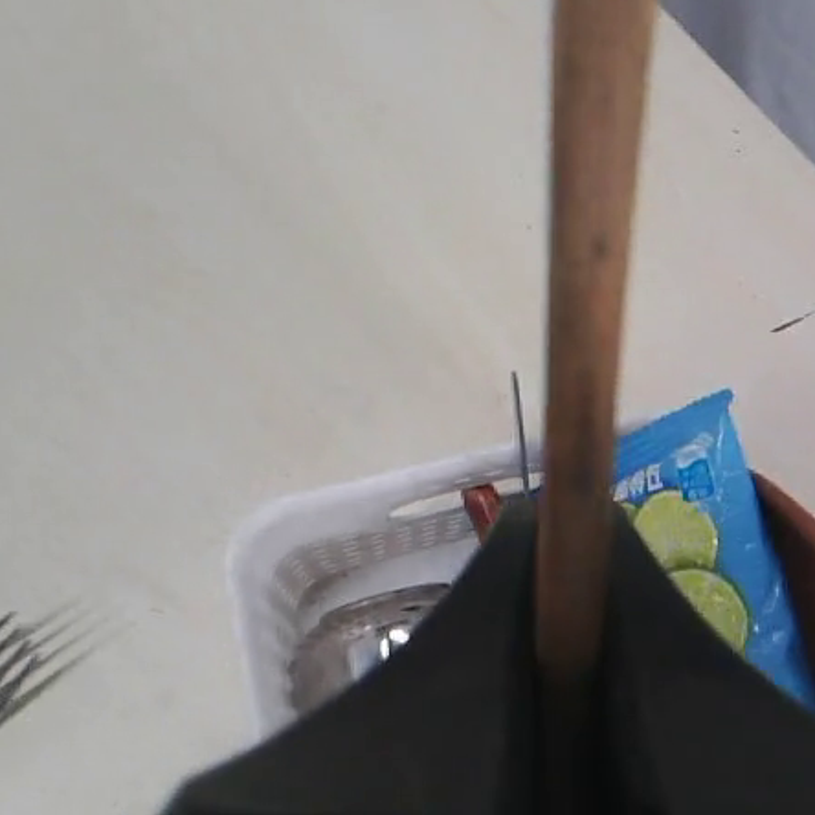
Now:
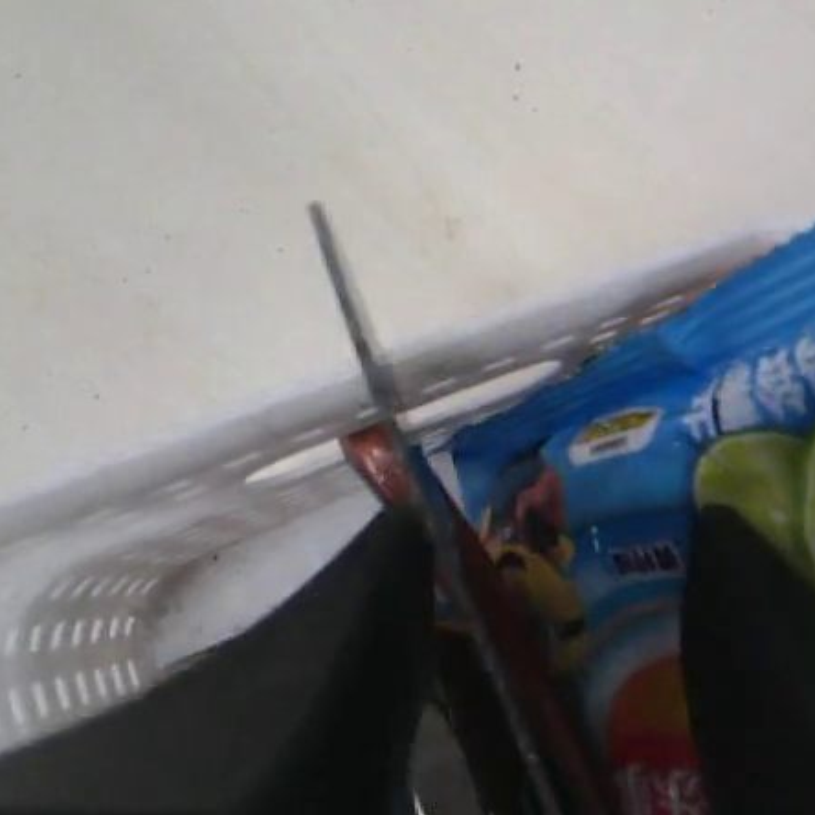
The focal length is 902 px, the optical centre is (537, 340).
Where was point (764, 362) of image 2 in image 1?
[636, 473]
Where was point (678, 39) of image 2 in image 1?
[649, 303]
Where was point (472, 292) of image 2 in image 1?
[510, 438]
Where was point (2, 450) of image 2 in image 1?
[235, 497]
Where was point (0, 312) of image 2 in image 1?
[245, 419]
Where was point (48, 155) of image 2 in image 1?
[282, 334]
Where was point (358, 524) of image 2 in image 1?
[428, 566]
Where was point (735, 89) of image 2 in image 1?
[681, 335]
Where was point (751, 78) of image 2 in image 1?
[692, 330]
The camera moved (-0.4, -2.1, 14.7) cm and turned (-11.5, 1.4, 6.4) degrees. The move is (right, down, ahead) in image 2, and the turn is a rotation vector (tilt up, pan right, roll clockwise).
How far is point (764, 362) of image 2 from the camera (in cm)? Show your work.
Same point in image 1: (636, 473)
Lens distortion: small
Without the rotation = (636, 473) rotated by (11.5, -1.4, -6.4) degrees = (617, 281)
Parallax in x = 617 - 764 = -147 px
Pixels from centre = 617 - 537 = 80 px
Depth = (focal length × move right - pixels from centre × move ahead) / parallax = (902 × (-0.4) - 80 × 14.7) / (-147) = (-360.8 - 1176) / (-147) = -1536.8 / (-147) = 10.5 cm
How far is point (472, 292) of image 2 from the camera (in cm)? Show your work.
Same point in image 1: (510, 438)
Lens distortion: small
Without the rotation = (510, 438) rotated by (11.5, -1.4, -6.4) degrees = (489, 260)
Parallax in y = 260 - 292 = -32 px
Pixels from centre = 260 - 340 = -80 px
Depth = (focal length × move down - pixels from centre × move ahead) / parallax = (902 × (-2.1) - (-80) × 14.7) / (-32) = (-1894.2 - (-1176)) / (-32) = -718.2 / (-32) = 22.4 cm
